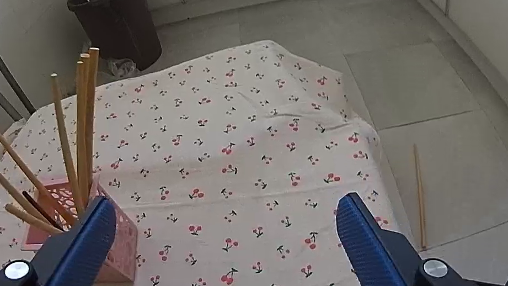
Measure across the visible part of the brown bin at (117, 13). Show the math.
Physical size ≈ 20.6 cm
Edge pixels: (90, 40), (149, 10)
Size in pixels = sqrt((149 - 90)^2 + (40 - 10)^2) = 66 px
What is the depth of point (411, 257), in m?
0.077
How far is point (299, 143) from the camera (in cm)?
39.6
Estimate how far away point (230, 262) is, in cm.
30.8
